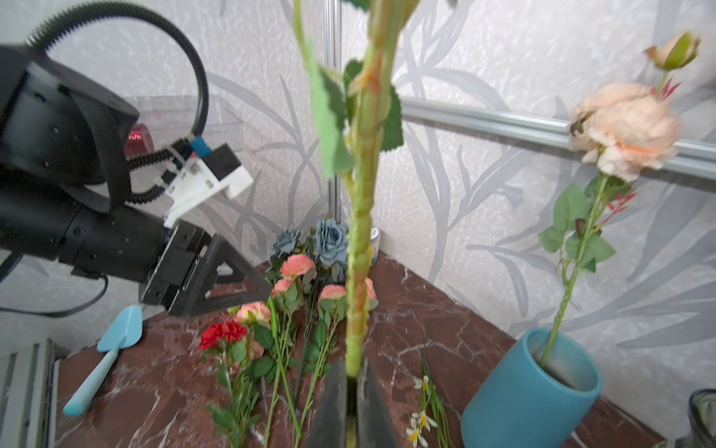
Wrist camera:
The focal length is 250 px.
camera to the blue vase distance pls
It may not be in the frame, in which case answer 'not visible'.
about 26.5 cm
